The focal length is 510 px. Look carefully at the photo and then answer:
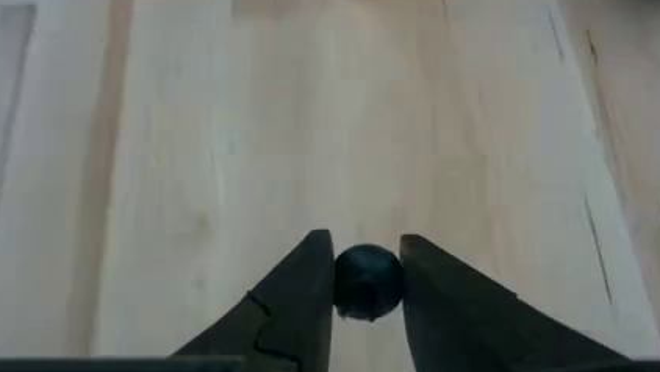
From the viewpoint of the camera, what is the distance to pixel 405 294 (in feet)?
0.323

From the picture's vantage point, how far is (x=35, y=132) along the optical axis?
19.2 centimetres

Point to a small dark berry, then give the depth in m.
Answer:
[366,280], 0.099 m

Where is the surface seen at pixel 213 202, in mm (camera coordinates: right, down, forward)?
(-41, 6, 179)

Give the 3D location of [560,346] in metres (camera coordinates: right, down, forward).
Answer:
(0.028, 0.019, 0.062)

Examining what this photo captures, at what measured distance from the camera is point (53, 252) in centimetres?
17.4

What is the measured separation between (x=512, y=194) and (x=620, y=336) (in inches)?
2.11

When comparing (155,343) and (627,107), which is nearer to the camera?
(155,343)

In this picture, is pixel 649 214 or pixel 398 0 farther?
pixel 398 0

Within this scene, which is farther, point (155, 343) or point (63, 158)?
point (63, 158)

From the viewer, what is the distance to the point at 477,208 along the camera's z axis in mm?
174

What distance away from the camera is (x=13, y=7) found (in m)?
0.216

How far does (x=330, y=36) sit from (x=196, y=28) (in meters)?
0.056

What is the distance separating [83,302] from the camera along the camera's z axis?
0.168m

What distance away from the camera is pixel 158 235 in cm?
17.5

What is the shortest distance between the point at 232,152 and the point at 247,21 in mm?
60

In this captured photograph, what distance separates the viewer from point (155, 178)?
7.21 inches

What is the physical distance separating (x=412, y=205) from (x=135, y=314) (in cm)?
9.9
